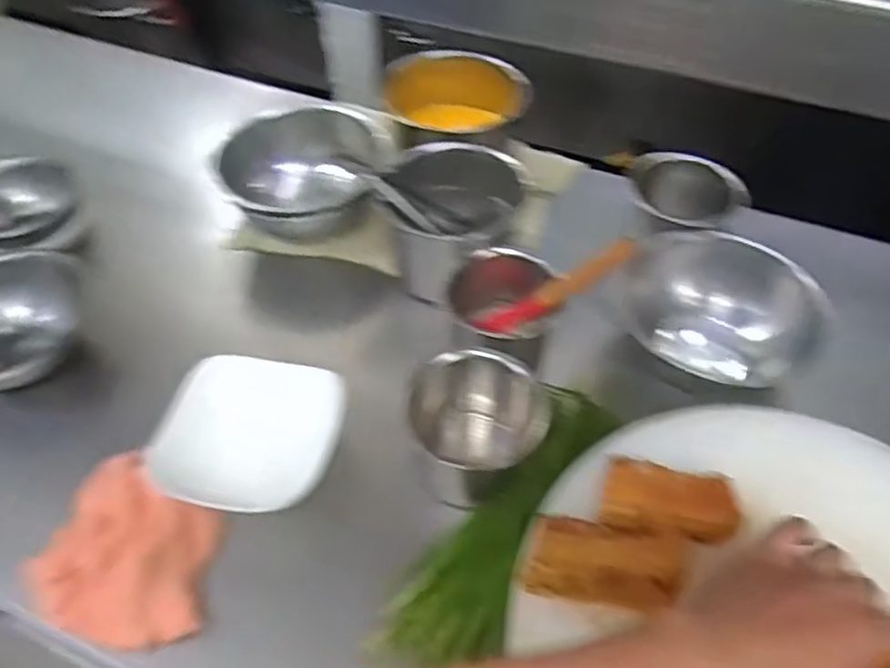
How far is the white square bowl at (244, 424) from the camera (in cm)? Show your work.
Opposite edges: (150, 436), (340, 436)
True size ~ 16.3 cm
Size in the image = 340 - 150 = 190 px
Focal length ~ 700 px
Depth = focal length * true size / size in the image = 700 * 16.3 / 190 = 60.1 cm
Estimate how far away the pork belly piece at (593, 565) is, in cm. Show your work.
Opposite edges: (528, 551), (682, 576)
True size ~ 9.9 cm
Size in the image = sqrt((682 - 528)**2 + (576 - 551)**2) = 156 px
Depth = focal length * true size / size in the image = 700 * 9.9 / 156 = 44.4 cm
